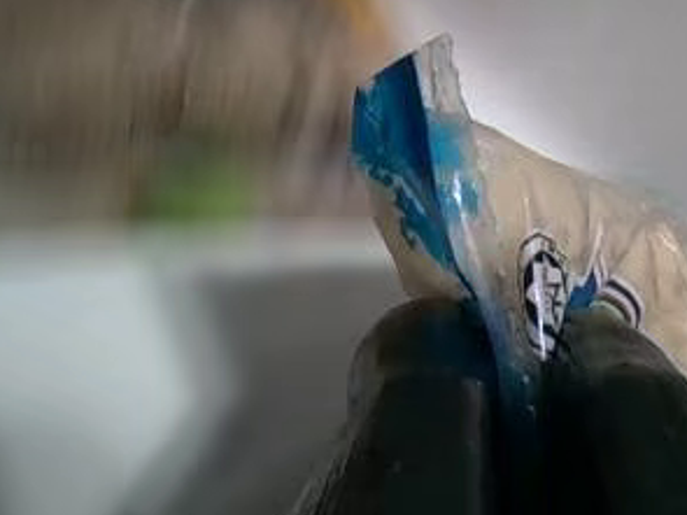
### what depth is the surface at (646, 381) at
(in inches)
2.8 inches

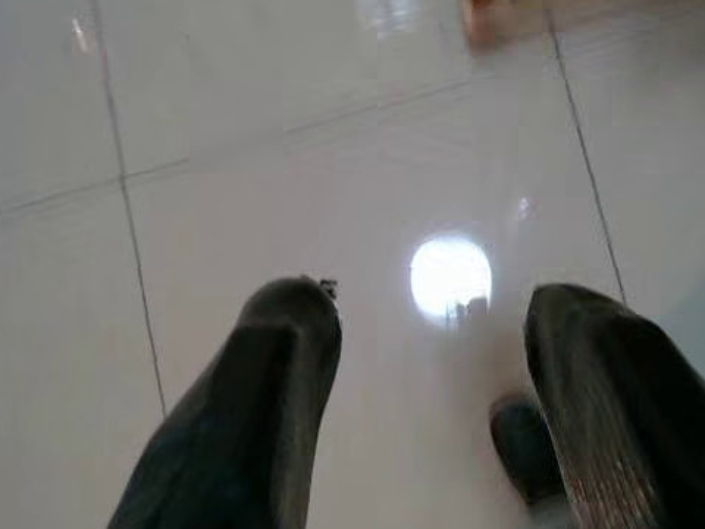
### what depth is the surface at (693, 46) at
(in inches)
30.1 inches

